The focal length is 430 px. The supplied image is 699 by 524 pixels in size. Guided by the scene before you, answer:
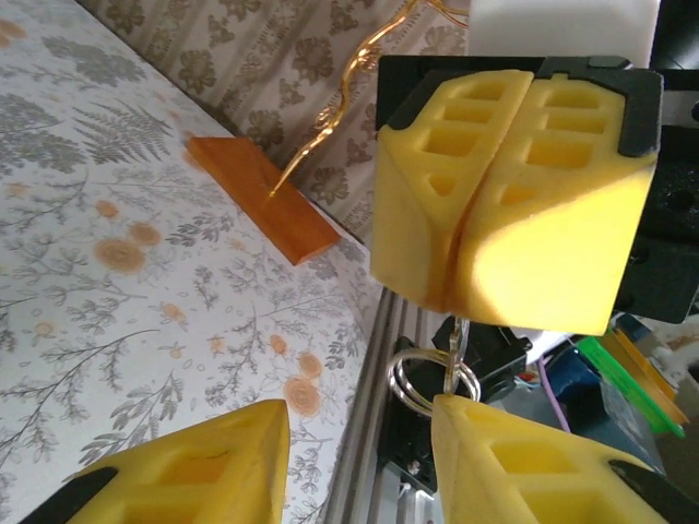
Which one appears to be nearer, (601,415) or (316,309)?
(316,309)

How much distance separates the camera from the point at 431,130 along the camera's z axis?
8.5 centimetres

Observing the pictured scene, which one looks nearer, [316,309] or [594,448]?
[594,448]

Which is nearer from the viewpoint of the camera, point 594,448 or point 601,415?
point 594,448

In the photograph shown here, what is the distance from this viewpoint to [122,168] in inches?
17.36

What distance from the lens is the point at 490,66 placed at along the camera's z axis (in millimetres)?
118

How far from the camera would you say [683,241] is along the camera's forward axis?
4.44 inches

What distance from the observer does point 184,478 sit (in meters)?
0.072

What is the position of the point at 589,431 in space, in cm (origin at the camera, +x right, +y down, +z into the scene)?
(37.8, 27.1, 67.5)

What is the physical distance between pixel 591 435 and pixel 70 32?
0.957 metres

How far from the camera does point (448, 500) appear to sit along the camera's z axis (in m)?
0.081

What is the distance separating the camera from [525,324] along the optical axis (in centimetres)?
6.9

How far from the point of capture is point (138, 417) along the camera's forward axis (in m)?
0.284

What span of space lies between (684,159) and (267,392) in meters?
0.336

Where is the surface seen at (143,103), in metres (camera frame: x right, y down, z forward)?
(-0.275, -0.209, 0.553)

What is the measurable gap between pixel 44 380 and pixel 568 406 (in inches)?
30.80

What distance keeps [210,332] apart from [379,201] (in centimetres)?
32.4

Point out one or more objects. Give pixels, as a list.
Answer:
- key [458, 347]
- ring [433, 382]
